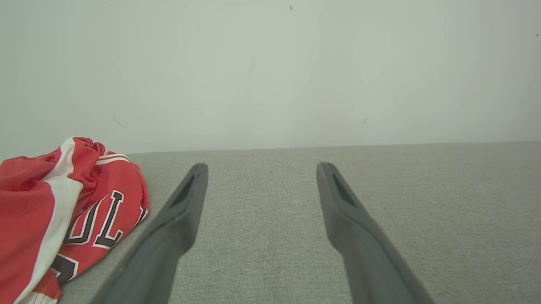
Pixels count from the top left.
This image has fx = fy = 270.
Tell me the distance between the camera and the spot at pixel (x=21, y=188).
Answer:
around 224 millimetres
Tell me the distance between the camera and the spot at pixel (x=390, y=36).
Answer:
around 591 millimetres
Tell me the distance between the camera and the spot at pixel (x=293, y=92).
Answer:
around 624 millimetres
Tell me the distance between the camera and the spot at pixel (x=422, y=40).
Answer:
around 598 millimetres
Tell me the distance between the camera and the spot at pixel (x=504, y=192).
Answer:
around 348 millimetres
Tell me the distance between the camera and the spot at pixel (x=9, y=165).
Answer:
around 268 millimetres
Is the spot at pixel (x=473, y=217) less than 600 millimetres out from the lens?
Answer:
yes
